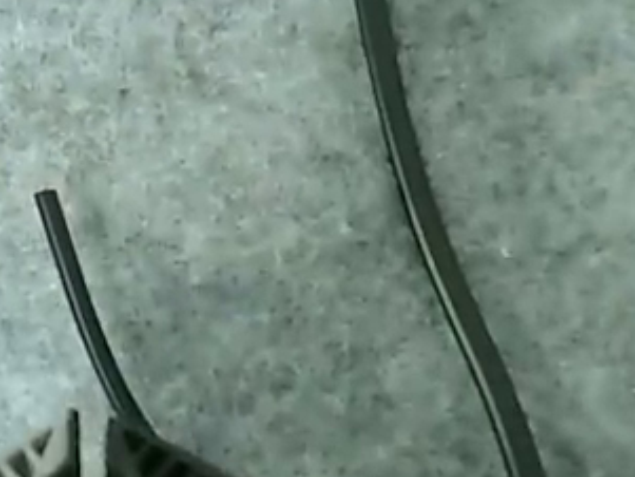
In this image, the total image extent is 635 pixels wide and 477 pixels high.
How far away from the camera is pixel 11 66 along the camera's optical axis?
15.1 centimetres

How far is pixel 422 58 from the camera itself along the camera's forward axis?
15.4 centimetres

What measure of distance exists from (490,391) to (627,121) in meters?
0.046

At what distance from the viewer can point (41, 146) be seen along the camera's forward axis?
149 mm

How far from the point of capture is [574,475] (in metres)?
0.145

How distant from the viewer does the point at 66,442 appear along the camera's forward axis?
113 mm

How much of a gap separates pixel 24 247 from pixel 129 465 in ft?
0.162

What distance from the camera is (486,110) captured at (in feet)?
0.501

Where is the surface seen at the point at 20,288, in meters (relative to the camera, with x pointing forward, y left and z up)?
(0.145, 0.046, -0.008)

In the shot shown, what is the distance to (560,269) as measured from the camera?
0.150m

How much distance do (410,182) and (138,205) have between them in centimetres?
4.2

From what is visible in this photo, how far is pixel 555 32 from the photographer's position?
15.5 centimetres

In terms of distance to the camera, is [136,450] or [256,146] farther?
[256,146]

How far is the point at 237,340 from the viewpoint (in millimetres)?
145

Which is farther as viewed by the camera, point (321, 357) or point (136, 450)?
point (321, 357)

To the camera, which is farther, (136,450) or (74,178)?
(74,178)

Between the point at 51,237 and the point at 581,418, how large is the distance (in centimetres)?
8.3

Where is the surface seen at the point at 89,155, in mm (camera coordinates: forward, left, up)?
(149, 36, 13)

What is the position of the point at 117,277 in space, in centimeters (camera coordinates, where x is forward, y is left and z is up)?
(14.6, 3.1, -0.6)

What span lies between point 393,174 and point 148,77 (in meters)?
0.041

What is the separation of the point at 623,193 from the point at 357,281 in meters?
0.041
